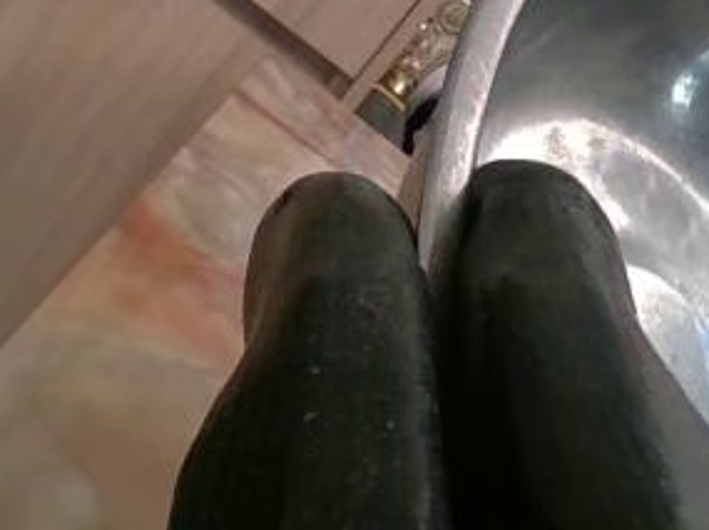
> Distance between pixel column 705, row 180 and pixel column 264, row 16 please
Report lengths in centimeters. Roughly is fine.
It's about 73 cm.
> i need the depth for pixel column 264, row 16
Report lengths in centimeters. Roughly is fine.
I'd estimate 89 cm.
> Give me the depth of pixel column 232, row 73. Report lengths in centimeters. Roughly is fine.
92 cm from the camera.
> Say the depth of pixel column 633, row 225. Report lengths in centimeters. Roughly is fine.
Around 20 cm.
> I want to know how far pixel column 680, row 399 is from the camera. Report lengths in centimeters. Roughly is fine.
7 cm or so.
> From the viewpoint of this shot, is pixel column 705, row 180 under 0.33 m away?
Yes.
